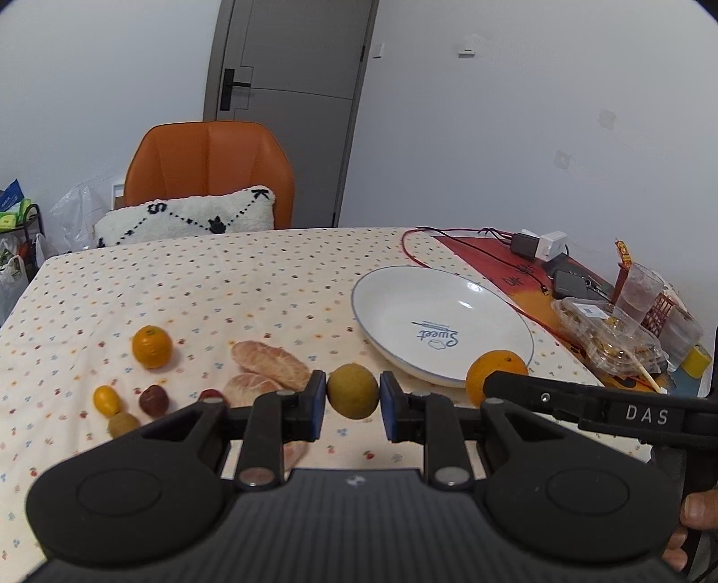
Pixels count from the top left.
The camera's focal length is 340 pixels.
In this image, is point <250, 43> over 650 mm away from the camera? Yes.
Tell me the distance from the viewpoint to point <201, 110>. Approximately 140.9 cm.
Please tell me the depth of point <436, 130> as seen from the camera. Approximately 125.6 cm.
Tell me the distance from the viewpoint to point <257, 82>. Approximately 144.6 cm.
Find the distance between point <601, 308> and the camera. Approximately 42.0 cm.
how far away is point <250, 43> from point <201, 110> Approximately 44.5 cm.
